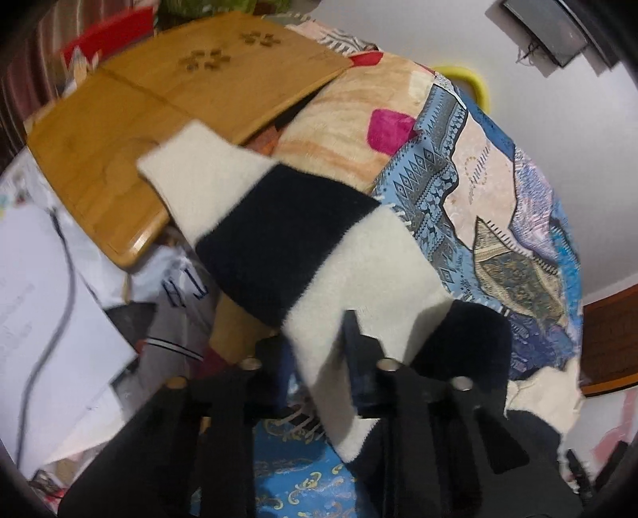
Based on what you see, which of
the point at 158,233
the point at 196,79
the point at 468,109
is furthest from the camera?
the point at 468,109

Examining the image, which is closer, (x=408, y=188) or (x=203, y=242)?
(x=203, y=242)

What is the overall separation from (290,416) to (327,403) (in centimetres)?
2.0

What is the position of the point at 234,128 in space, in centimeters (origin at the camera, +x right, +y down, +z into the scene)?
(-9.2, -13.8, 22.6)

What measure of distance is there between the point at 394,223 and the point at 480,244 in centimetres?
24.9

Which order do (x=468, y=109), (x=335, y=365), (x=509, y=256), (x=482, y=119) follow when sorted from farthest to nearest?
(x=482, y=119) → (x=468, y=109) → (x=509, y=256) → (x=335, y=365)

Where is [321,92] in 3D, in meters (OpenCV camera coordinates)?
(0.003, -0.248, 0.310)

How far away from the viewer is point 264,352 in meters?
0.092

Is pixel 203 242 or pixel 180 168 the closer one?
pixel 203 242

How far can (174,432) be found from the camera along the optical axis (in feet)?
0.148

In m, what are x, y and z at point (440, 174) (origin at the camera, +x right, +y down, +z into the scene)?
(0.151, -0.103, 0.270)

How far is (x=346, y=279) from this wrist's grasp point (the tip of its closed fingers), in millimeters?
27

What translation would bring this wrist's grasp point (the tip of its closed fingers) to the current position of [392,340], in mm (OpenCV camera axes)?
(46, 17, 12)

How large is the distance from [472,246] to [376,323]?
259 millimetres

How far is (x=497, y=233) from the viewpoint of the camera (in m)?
0.338

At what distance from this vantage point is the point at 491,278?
0.914 ft

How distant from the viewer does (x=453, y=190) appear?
27.8cm

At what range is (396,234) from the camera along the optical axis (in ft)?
0.509

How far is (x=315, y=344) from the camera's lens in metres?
0.117

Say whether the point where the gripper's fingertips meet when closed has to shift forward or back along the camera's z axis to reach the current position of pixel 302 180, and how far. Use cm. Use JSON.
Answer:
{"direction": "forward", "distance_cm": 4.0}

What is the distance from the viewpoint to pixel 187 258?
7.60 inches

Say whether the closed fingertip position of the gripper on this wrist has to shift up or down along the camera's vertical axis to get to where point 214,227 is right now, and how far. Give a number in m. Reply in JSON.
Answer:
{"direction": "up", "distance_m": 0.055}

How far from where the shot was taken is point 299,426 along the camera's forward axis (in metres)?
0.105

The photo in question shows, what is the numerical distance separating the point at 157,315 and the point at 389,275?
0.587 ft

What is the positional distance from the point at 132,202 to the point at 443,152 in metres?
0.389

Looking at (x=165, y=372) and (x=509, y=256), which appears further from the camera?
(x=509, y=256)
